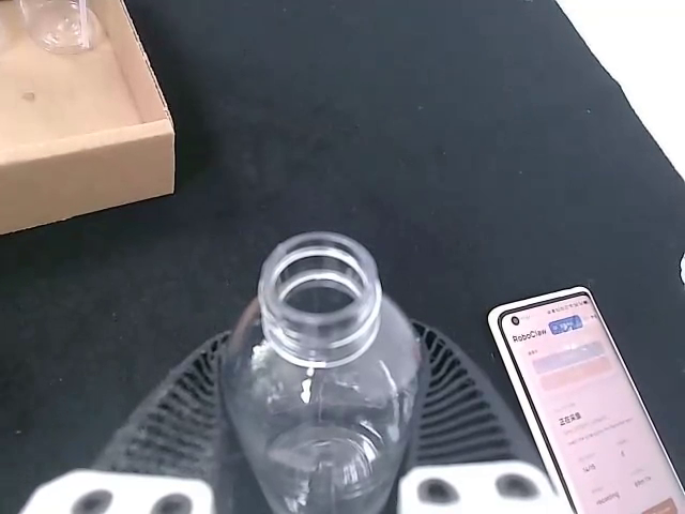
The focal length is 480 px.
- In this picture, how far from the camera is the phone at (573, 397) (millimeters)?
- Roughly 263 millimeters
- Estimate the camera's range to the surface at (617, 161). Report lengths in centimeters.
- Roughly 34 centimeters
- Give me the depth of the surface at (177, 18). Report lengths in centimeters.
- Roughly 29 centimeters
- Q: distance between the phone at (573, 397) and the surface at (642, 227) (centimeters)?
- Roughly 13 centimeters
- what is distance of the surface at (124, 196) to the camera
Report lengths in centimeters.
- Roughly 23 centimeters
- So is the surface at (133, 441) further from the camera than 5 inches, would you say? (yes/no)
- No
